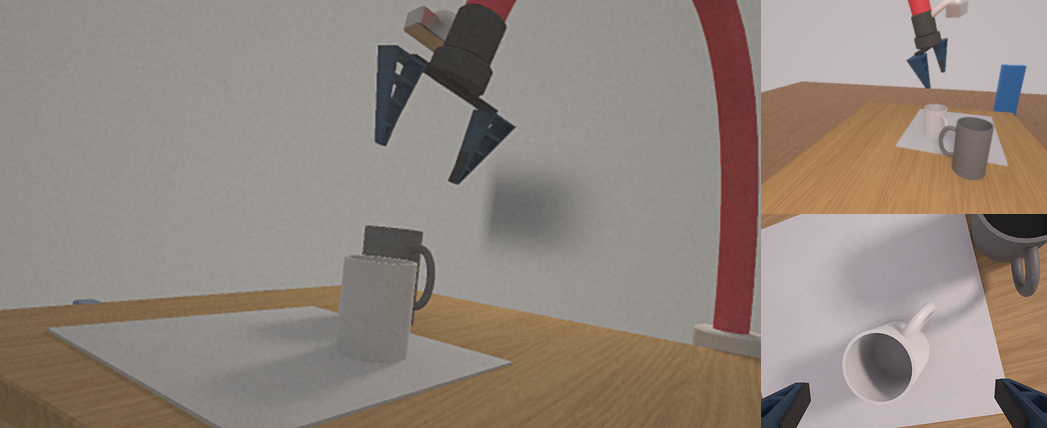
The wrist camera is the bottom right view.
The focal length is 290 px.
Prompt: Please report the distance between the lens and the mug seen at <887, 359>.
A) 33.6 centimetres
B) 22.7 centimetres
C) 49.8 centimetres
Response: A

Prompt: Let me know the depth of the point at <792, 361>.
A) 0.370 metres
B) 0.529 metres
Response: A

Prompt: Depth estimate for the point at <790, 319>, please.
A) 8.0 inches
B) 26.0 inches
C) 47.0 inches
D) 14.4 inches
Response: D

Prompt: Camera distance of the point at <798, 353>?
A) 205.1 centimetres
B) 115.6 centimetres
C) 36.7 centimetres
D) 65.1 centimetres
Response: C

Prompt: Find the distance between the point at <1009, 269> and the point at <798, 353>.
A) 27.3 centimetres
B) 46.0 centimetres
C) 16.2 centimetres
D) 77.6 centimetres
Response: A

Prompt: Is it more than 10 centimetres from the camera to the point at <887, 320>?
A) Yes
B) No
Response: A

